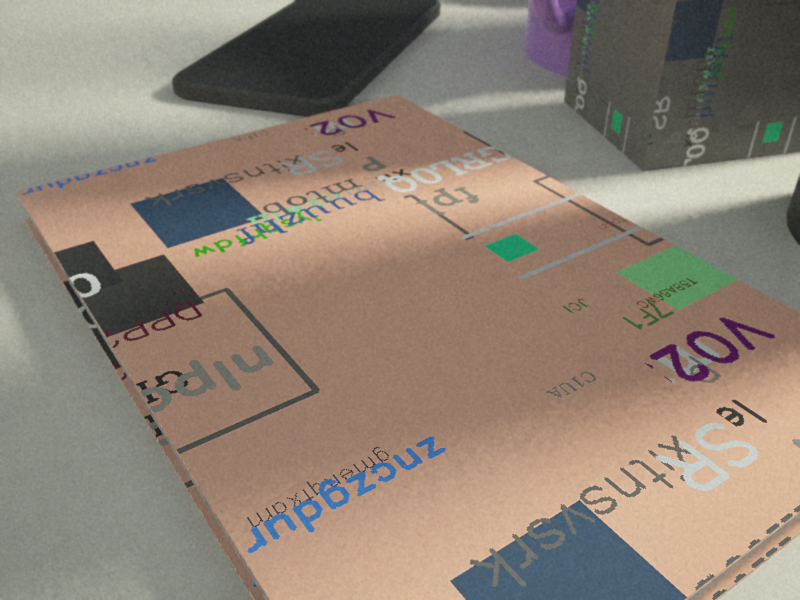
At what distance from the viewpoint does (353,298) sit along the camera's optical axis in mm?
197

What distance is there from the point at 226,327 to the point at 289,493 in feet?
0.18

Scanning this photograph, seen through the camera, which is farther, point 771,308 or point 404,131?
point 404,131

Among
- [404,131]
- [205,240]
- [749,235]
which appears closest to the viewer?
[205,240]

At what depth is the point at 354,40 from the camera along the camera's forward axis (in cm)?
37.1

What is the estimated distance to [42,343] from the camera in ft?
0.66

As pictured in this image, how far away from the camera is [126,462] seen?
6.58 inches

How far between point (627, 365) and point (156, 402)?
103 millimetres

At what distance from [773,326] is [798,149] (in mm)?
132

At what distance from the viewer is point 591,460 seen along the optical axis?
15.3cm

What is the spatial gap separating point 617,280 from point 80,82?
0.26 m

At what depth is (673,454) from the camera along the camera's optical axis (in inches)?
6.08

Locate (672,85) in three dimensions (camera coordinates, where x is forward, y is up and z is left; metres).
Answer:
(0.261, 0.071, -0.090)

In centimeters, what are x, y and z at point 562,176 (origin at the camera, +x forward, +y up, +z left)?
(27.5, 4.3, -5.7)

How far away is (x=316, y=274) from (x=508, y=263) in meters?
0.05

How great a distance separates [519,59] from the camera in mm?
374

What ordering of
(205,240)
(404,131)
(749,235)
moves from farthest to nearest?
(404,131) > (749,235) > (205,240)

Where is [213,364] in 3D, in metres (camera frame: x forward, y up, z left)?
(0.176, -0.014, 0.042)

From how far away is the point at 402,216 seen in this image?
0.23m

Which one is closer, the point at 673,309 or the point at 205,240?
the point at 673,309

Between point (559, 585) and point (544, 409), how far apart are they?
0.04 metres

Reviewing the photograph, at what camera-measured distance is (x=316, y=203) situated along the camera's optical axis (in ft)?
0.78
